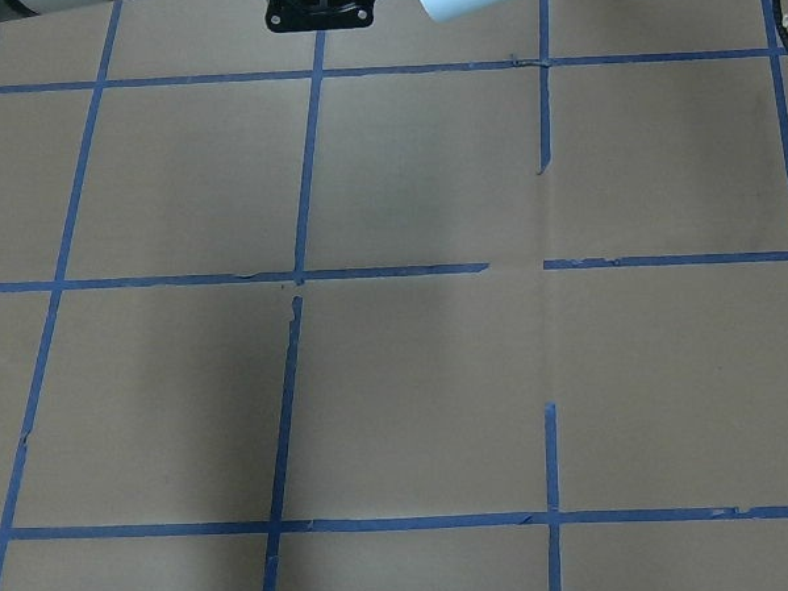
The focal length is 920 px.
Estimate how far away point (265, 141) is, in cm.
96.5
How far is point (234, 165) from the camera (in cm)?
95.4
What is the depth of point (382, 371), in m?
0.85
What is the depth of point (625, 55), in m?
0.98
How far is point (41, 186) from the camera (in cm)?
95.3
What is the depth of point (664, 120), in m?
0.95
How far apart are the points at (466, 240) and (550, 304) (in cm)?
10.9
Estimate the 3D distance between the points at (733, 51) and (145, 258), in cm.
64.3
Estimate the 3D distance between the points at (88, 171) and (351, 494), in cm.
45.4
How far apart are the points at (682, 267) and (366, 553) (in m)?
0.39
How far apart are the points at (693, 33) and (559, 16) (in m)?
0.15
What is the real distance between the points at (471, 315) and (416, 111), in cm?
24.4
